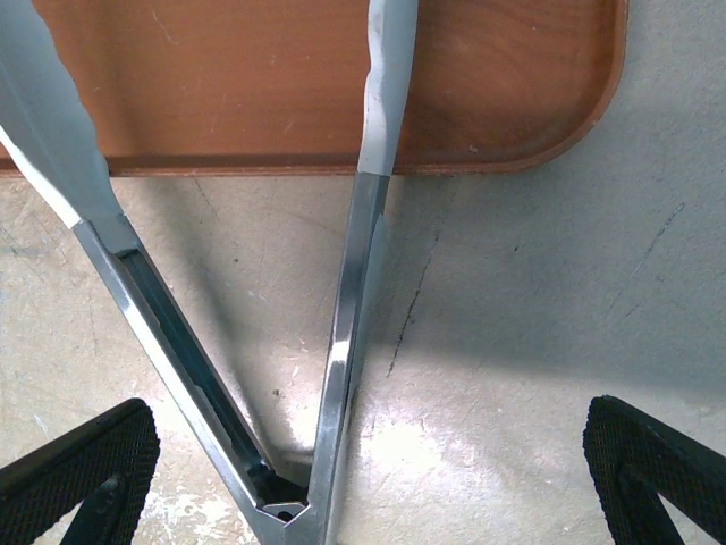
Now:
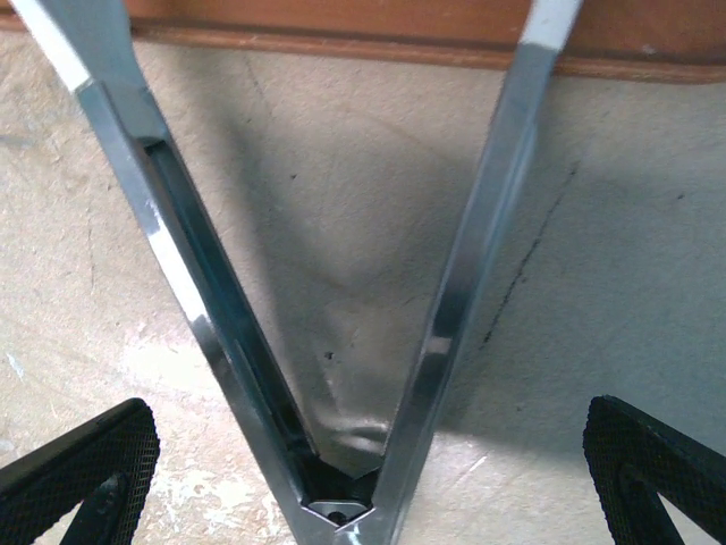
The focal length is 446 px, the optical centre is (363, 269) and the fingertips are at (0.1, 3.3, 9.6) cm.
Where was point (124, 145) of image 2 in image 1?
[106, 260]
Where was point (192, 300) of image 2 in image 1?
[162, 361]
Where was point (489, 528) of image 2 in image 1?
[413, 519]
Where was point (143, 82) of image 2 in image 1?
[119, 209]
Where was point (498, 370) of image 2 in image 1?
[403, 392]
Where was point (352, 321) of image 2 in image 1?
[290, 365]
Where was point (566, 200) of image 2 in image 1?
[435, 259]
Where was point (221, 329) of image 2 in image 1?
[187, 381]
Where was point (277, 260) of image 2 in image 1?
[231, 323]
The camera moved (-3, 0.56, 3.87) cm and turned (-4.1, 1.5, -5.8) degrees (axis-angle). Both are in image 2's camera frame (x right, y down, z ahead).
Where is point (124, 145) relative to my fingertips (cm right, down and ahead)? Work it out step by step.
Match in image 1: (106, 260)
Lens distortion: small
With the camera's turn undone = (106, 260) rotated by (4.1, -1.5, 5.8) degrees = (92, 200)
Disparity in y = 200 - 145 = 55 px
Pixels from centre = 200 - 269 = -69 px
Depth = (focal length · move down - pixels from centre · move ahead) / disparity = (446 · 0.56 - (-69) · 3.87) / 55 = (249.76 - (-267.03)) / 55 = 516.79 / 55 = 9.4 cm
Right of the camera = (x - centre x) · depth / focal length = (124 - 363) · 9.4 / 446 = -5.0 cm
Down from the camera = (y - centre y) · depth / focal length = (145 - 269) · 9.4 / 446 = -2.6 cm
Offset = (right, down, depth) - fingertips = (-5.0, -2.6, 9.4) - (0.1, 3.3, 9.6) = (-5.1, -5.9, -0.2) cm
Is that point where the fingertips would close? no
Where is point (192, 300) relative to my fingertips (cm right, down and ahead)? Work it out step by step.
Match in image 1: (162, 361)
Lens distortion: small
With the camera's turn undone = (162, 361) rotated by (4.1, -1.5, 5.8) degrees = (143, 308)
Disparity in x = 143 - 192 = -49 px
Pixels from centre = 143 - 363 = -220 px
Depth = (focal length · move right - pixels from centre · move ahead) / disparity = (446 · (-3) - (-220) · 3.87) / (-49) = (-1338 - (-851.4)) / (-49) = -486.6 / (-49) = 9.9 cm
Right of the camera = (x - centre x) · depth / focal length = (192 - 363) · 9.9 / 446 = -3.8 cm
Down from the camera = (y - centre y) · depth / focal length = (300 - 269) · 9.9 / 446 = 0.7 cm
Offset = (right, down, depth) - fingertips = (-3.8, 0.7, 9.9) - (0.1, 3.3, 9.6) = (-3.9, -2.6, 0.3) cm
Is that point where the fingertips would close? no
